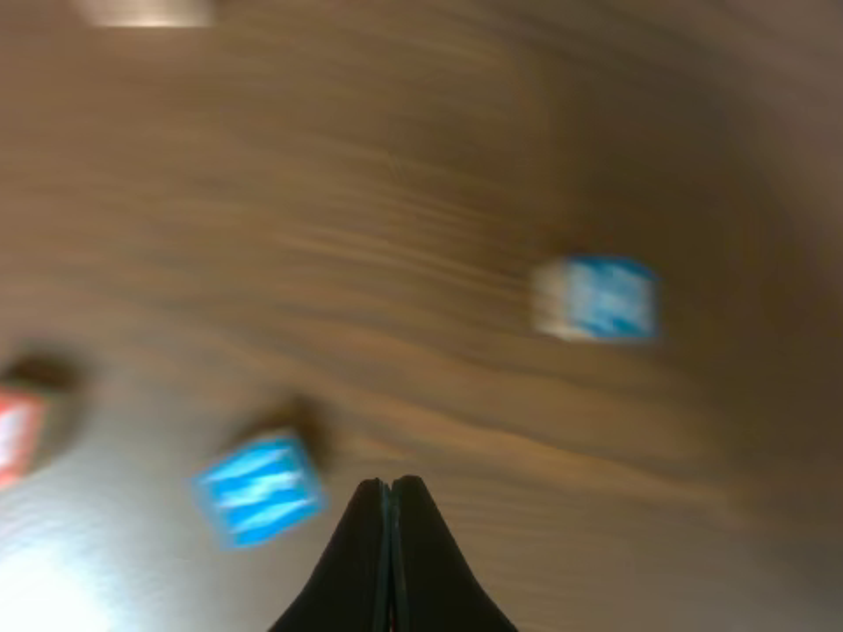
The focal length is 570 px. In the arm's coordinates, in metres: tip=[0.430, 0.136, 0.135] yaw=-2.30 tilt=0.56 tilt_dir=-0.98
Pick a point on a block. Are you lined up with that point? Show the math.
Block: pixel (257, 490)
Where the gripper would land: (330, 436)
Error right in the image ≈ -0.028 m
Error up in the image ≈ -0.017 m
Image right, in the arm's axes = (cos(yaw), sin(yaw)) = (cos(-2.30), sin(-2.30)) = (-0.666, -0.746)
Image up, in the arm's axes = (-sin(yaw), cos(yaw)) = (0.746, -0.666)
Move = error right × image right + error up × image up = -0.028 × (-0.666, -0.746) + (-0.017) × (0.746, -0.666) = (0.006, 0.032) m
New position = tip + move = (0.430, 0.136) + (0.006, 0.032) = (0.436, 0.168) m
Length of the move = √(0.006² + 0.032²) = 0.033 m
Lined up (within 0.02 m)? 0.033 ≥ 0.02, so no
